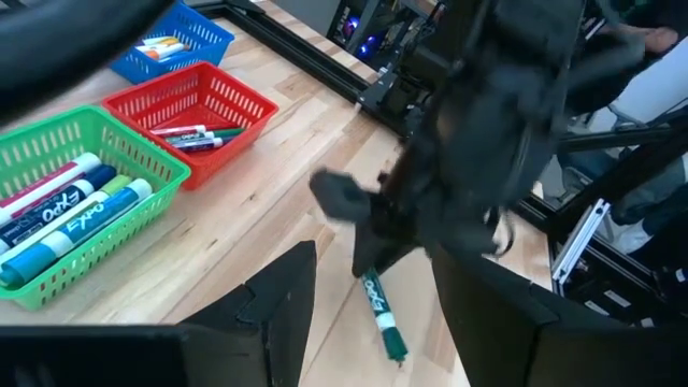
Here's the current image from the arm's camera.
[request] Nudging the blue marker near 34,259 sideways with fingers on its right side in the camera's view: toward the gripper or away from the gripper?
[reply] away from the gripper
[request] Would rotating the camera to the right push the blue marker near 34,259 further from the centre of view?
[reply] yes
[request] Which way should the camera pan to push the basket near 41,145 out of the frame as quickly as possible: right or left?
[reply] right
